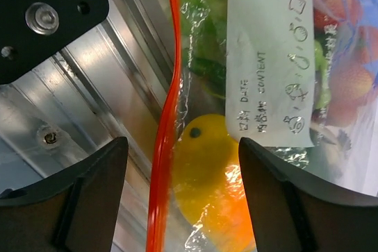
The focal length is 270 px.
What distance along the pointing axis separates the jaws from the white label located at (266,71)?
The white label located at (266,71) is 3.4 centimetres ahead.
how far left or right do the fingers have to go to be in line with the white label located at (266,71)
From here, 4.8 centimetres to the right.
